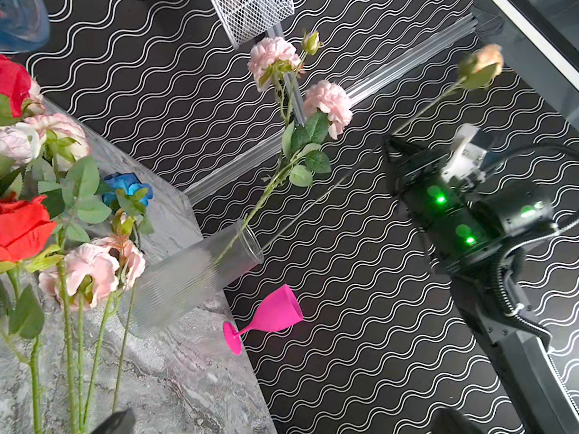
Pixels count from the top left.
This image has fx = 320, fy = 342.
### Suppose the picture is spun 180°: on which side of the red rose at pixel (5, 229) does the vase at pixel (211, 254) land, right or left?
Left

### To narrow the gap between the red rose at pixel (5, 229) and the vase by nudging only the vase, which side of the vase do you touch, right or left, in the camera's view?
Right

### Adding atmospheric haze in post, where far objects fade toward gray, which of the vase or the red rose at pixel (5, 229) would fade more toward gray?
The vase

